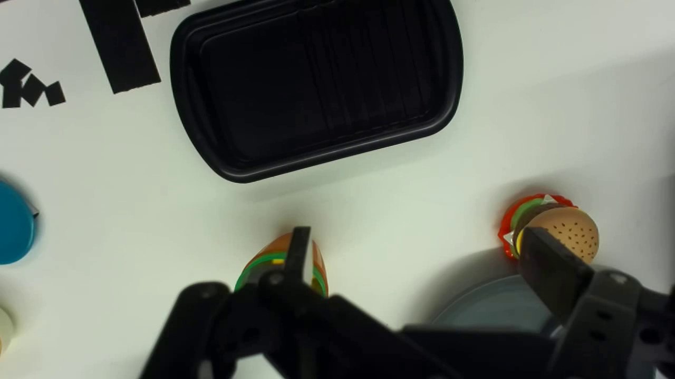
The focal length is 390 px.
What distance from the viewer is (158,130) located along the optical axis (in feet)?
1.251

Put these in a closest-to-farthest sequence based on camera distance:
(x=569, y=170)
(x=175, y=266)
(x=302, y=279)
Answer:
(x=302, y=279) → (x=569, y=170) → (x=175, y=266)

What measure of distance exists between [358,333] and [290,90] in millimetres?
311

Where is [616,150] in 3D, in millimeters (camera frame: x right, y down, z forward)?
(266, -39, 373)

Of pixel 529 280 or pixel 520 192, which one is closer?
pixel 529 280

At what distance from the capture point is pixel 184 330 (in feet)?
0.305

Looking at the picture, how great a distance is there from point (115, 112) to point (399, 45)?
0.919 feet

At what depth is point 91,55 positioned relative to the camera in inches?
14.44

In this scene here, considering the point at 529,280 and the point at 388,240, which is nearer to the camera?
the point at 529,280

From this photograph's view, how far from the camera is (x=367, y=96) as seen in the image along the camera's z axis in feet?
1.189

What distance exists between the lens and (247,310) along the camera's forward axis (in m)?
0.112

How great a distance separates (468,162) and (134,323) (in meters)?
0.404

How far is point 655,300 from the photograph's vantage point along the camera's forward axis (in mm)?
111

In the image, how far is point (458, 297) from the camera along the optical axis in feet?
1.312

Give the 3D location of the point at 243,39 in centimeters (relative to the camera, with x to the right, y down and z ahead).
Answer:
(-8.8, -13.9, 35.6)

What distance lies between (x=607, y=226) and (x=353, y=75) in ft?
0.974

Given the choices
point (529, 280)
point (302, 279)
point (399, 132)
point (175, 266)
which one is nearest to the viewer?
point (302, 279)

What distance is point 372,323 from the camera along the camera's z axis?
0.089 meters

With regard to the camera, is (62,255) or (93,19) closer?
(93,19)

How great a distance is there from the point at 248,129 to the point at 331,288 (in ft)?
0.621

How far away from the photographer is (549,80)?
359 millimetres

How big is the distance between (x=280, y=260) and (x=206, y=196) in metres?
0.130

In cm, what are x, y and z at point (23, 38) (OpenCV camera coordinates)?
(-29.7, -14.4, 36.5)
